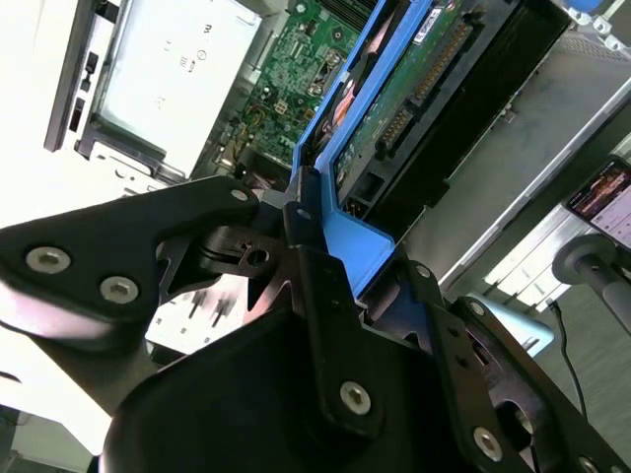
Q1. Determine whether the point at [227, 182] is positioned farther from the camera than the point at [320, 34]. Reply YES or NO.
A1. NO.

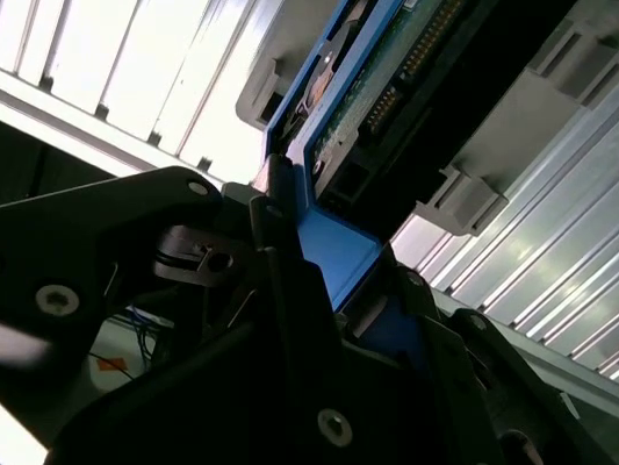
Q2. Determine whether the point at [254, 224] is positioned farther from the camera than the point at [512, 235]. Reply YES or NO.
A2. NO.

